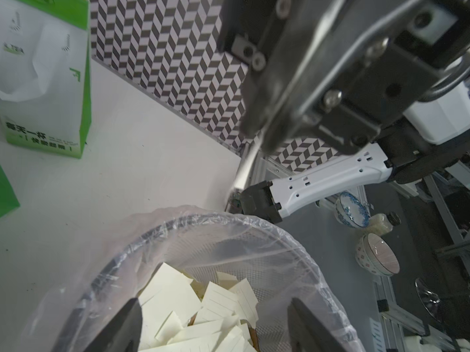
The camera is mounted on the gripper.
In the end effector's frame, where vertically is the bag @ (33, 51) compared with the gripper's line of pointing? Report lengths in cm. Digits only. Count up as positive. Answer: 9.7
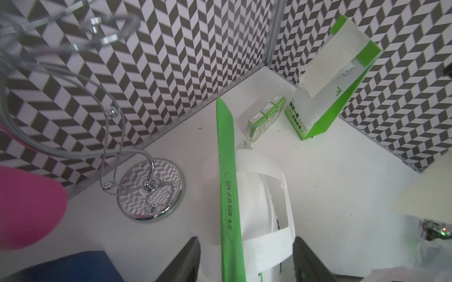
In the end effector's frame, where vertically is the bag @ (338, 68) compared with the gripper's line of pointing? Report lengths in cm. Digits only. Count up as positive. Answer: 8.4
